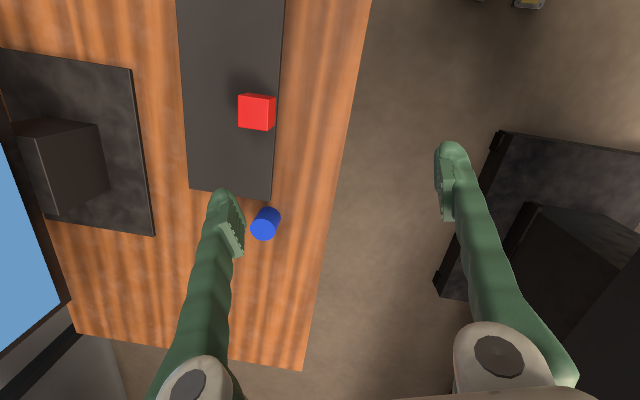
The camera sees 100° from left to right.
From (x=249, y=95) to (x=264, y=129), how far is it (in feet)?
0.188

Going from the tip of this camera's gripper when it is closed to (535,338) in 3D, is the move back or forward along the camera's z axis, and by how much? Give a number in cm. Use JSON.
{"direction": "back", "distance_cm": 11.2}

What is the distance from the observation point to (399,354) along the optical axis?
6.210 ft

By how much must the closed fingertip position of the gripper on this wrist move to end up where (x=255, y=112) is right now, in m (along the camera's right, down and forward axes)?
(-0.111, -0.131, 0.256)

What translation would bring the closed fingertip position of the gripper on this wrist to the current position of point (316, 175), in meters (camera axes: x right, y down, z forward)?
(-0.015, -0.041, 0.372)

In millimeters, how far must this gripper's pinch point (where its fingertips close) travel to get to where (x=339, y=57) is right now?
362

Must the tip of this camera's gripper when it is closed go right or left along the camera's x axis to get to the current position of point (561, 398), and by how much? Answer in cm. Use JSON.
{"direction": "right", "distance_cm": 3.2}

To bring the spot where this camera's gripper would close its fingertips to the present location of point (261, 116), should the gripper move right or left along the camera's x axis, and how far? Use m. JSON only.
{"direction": "left", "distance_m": 0.102}

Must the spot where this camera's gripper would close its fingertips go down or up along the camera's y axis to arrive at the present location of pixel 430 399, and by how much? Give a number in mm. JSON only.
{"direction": "down", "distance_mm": 45}

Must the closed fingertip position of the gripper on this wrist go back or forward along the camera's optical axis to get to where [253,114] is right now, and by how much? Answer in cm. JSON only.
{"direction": "forward", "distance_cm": 25.7}

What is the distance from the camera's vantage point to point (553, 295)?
99.5 centimetres

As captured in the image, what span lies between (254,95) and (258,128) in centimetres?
5.4

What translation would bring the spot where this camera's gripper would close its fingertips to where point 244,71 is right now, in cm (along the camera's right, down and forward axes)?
(-13.5, -20.7, 27.7)

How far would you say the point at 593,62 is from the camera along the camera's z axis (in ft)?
3.521

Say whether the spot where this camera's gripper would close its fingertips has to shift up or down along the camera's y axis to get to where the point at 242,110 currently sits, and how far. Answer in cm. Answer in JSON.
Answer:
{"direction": "up", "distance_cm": 13.5}

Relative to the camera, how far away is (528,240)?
1.155 m

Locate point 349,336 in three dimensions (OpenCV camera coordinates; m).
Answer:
(0.202, 0.933, 1.854)

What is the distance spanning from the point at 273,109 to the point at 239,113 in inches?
2.31

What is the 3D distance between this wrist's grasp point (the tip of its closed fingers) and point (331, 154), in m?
0.360

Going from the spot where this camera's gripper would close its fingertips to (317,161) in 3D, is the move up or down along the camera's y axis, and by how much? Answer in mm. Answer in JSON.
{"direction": "up", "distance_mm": 68}
